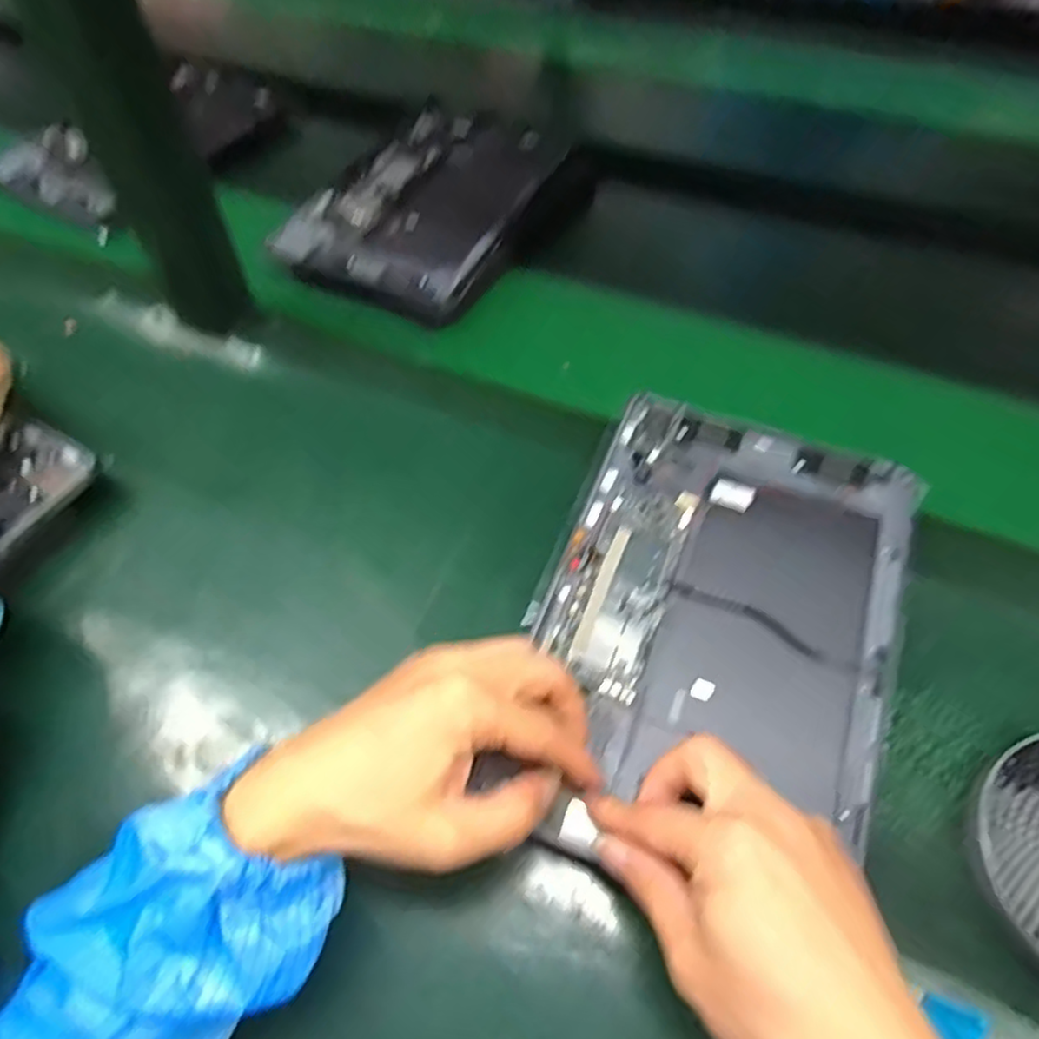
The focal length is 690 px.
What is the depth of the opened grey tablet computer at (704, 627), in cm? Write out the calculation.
Opposite edges: (728, 420), (626, 798)
Actual size ≈ 19.9 cm
Size in pixels = √((728 - 626)² + (798 - 420)²) = 392 px
Distance from the camera = focal length · actual size / size in pixels = 690 · 19.9 / 392 = 35.0 cm
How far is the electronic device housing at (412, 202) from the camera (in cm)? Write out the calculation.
Opposite edges: (342, 294), (531, 127)
Actual size ≈ 21.7 cm
Size in pixels = √((531 - 342)² + (294 - 127)²) = 252 px
Distance from the camera = focal length · actual size / size in pixels = 690 · 21.7 / 252 = 59.4 cm
